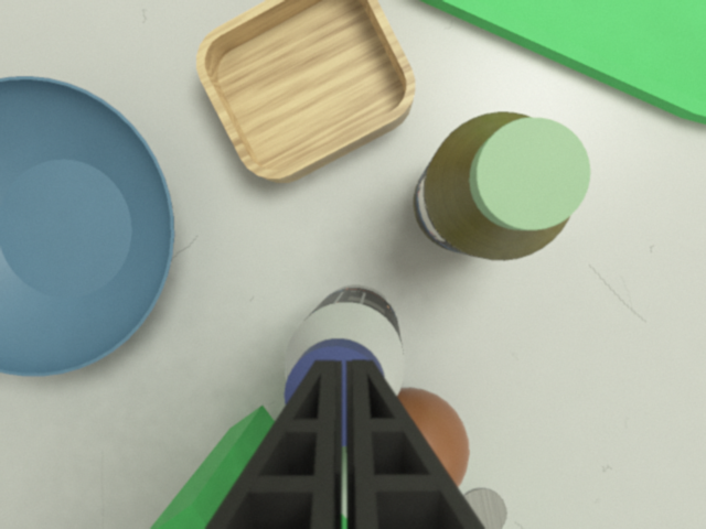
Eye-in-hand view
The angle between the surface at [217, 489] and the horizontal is 90°.
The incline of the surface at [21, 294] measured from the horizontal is 31°.
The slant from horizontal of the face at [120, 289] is 33°.
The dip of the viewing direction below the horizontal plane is 86°.
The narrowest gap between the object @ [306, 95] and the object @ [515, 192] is 25 mm.
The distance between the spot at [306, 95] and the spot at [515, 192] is 159 mm.
